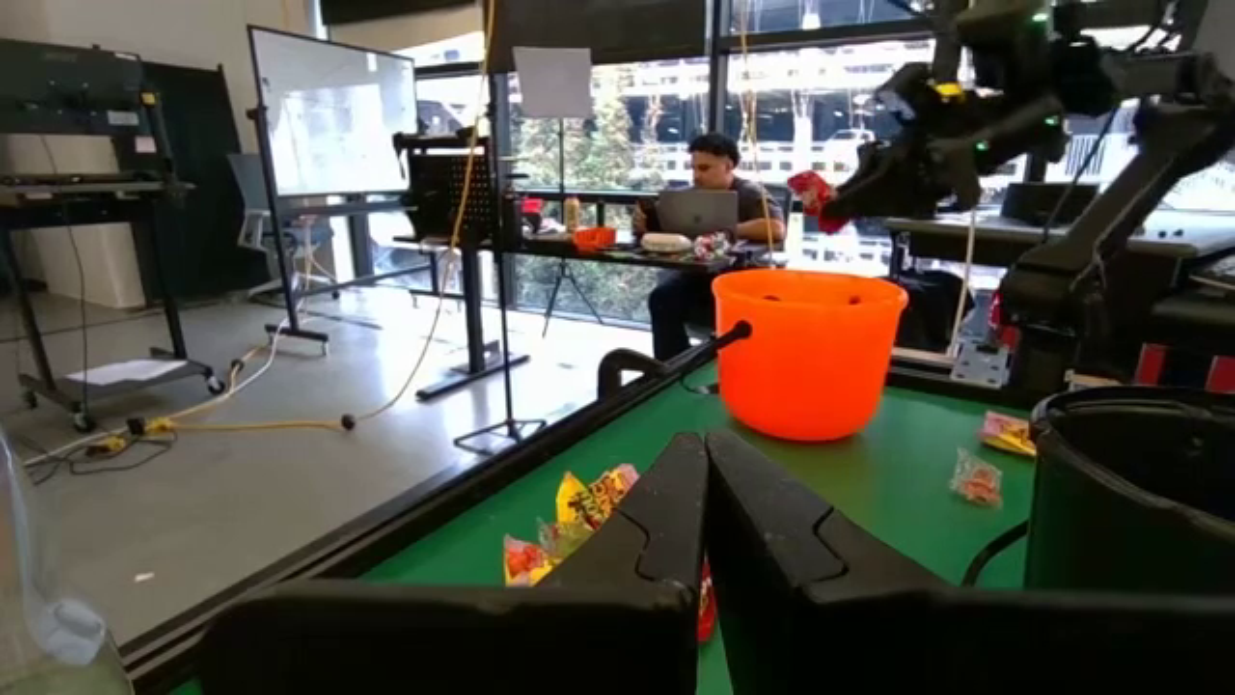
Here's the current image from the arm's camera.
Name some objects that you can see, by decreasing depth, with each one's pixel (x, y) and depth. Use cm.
office chair: [255, 234], 420.1 cm
whiteboard: [334, 112], 343.0 cm
laptop: [691, 213], 239.9 cm
orange plastic bucket: [813, 365], 52.1 cm
clear candy wrapper: [973, 479], 49.4 cm
yellow candy packet: [576, 502], 42.5 cm
black bucket: [1135, 487], 23.7 cm

